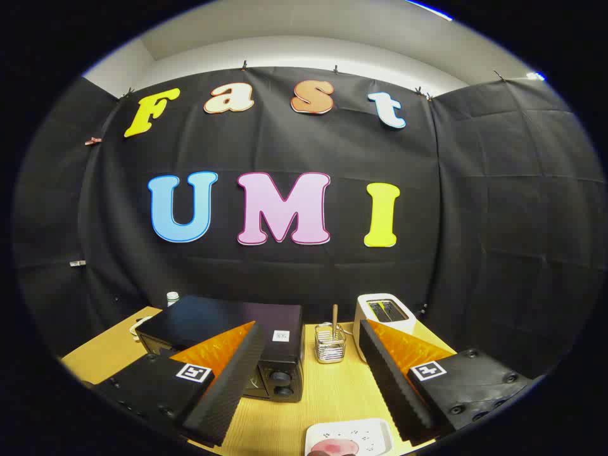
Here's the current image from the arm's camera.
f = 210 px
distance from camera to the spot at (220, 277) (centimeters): 79.1
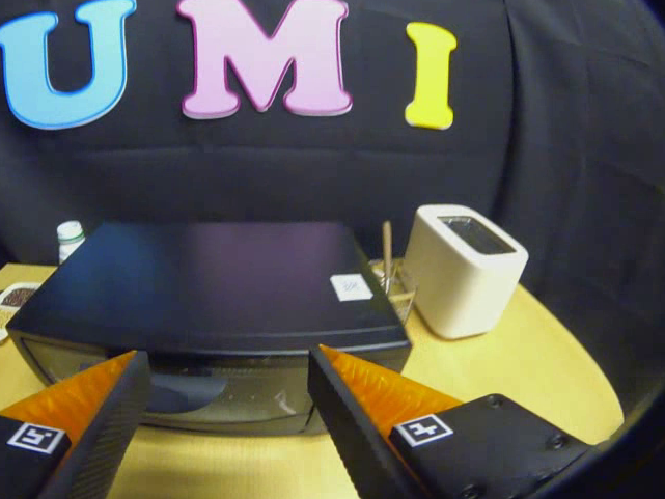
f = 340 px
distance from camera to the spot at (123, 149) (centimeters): 62.2
